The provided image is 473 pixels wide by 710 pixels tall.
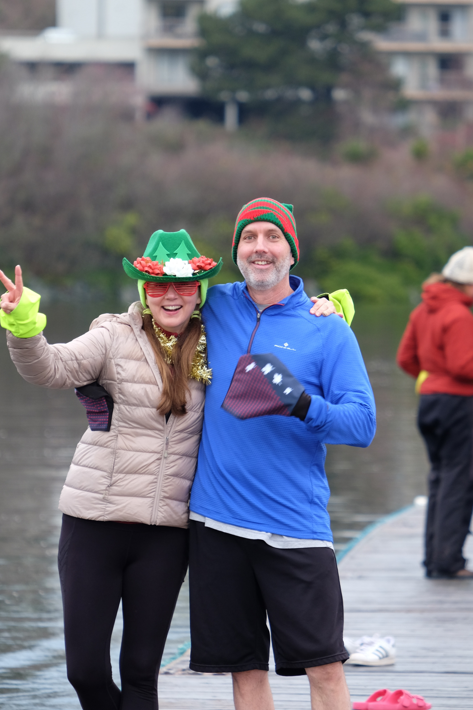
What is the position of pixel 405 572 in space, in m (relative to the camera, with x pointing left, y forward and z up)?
(-0.94, 14.00, -1.22)

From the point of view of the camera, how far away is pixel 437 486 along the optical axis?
13806mm

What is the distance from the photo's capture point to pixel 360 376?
283 inches

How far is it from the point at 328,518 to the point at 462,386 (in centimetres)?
617

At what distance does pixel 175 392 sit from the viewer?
7255 mm

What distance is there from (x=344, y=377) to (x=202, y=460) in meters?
0.51

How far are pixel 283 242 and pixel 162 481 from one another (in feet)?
2.62

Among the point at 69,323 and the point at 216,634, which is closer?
the point at 216,634

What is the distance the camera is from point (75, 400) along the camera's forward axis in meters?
35.5

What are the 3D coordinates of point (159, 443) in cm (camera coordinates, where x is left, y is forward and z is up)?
(22, 731, -26)

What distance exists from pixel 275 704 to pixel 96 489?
2.52m

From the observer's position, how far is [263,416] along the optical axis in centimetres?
692

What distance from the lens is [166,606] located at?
24.2ft

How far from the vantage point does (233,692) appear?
810cm

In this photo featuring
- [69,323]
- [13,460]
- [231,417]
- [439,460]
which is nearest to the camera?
[231,417]

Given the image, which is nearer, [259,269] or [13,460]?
[259,269]

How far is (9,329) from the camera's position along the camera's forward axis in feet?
22.7

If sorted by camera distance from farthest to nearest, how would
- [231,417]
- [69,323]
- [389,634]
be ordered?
[69,323] > [389,634] > [231,417]

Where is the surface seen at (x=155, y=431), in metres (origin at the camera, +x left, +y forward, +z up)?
(0.24, 7.32, -0.22)

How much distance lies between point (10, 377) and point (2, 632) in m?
27.6

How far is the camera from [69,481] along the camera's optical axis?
738 cm

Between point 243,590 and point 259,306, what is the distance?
2.80 feet

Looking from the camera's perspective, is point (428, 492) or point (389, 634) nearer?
point (389, 634)
